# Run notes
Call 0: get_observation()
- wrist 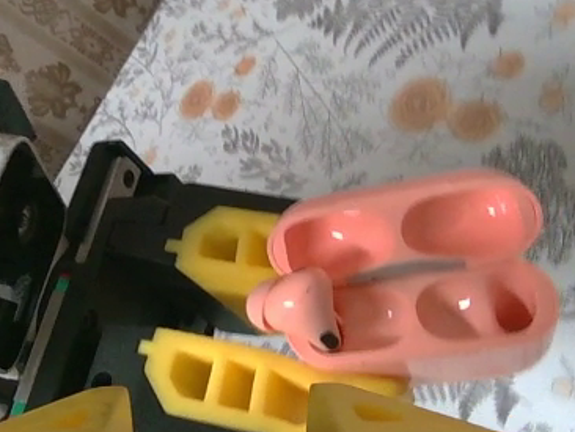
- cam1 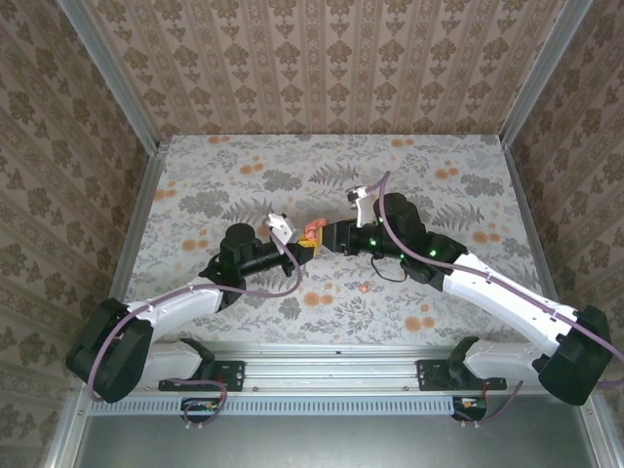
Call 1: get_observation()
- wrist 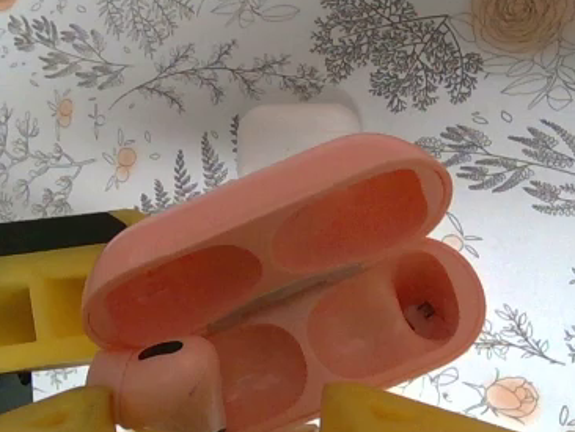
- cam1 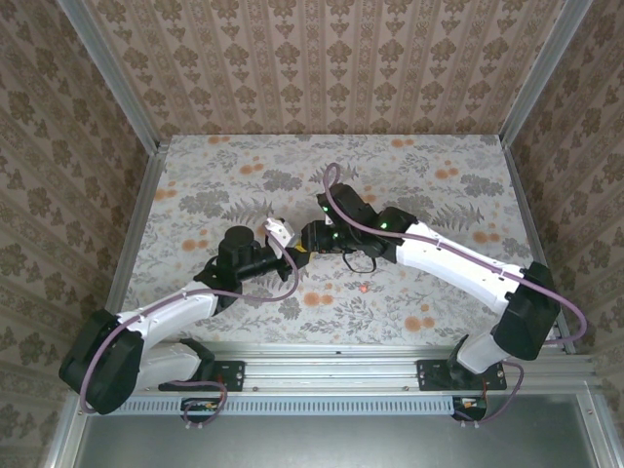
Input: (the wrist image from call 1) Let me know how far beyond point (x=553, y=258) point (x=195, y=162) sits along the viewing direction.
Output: 6.4 cm
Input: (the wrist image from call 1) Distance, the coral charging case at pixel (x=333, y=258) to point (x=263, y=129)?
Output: 21.4 cm
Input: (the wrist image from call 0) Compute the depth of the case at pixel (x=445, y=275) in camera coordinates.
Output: 14.2 cm
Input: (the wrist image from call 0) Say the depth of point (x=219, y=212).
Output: 17.4 cm
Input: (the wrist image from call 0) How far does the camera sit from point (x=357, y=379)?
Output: 14.6 cm
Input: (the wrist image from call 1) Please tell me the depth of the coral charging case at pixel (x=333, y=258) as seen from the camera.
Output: 9.5 cm
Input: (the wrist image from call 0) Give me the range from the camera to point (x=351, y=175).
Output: 42.0 cm
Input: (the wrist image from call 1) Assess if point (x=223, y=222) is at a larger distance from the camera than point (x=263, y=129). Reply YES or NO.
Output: NO
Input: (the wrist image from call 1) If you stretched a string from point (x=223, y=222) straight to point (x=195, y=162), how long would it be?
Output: 24.6 cm
